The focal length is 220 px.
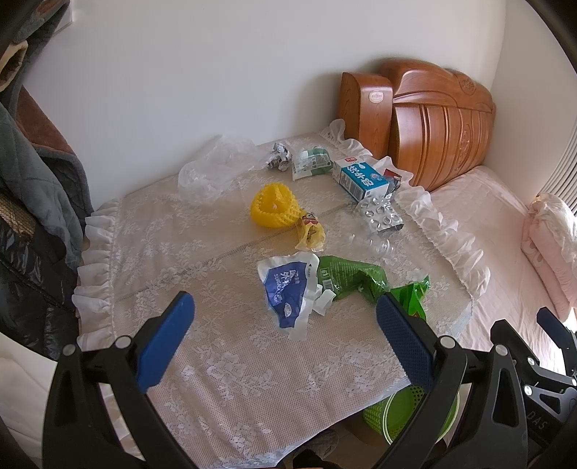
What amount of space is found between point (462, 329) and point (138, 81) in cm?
78.6

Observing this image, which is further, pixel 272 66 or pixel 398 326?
pixel 272 66

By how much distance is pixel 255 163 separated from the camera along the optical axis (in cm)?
49.7

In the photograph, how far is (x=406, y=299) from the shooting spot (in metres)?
0.261

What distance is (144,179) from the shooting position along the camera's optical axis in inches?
18.12

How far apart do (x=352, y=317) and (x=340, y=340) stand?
1.50 inches

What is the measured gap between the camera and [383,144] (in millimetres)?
587

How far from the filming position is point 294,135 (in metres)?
0.582

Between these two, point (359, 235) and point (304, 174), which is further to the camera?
point (304, 174)

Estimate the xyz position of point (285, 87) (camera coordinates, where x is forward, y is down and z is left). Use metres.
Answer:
(0.466, -0.362, 0.007)

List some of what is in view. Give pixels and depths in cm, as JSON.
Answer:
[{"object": "blue pouch", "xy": [285, 293], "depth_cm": 26.2}]

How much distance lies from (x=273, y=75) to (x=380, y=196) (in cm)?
37.1

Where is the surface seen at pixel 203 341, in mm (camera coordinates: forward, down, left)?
(262, 144, 114)

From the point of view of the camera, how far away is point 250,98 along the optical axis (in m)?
0.453

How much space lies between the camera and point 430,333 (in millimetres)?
71

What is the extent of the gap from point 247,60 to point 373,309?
54.6cm

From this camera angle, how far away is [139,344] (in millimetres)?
63

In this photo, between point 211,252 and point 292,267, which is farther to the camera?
point 211,252
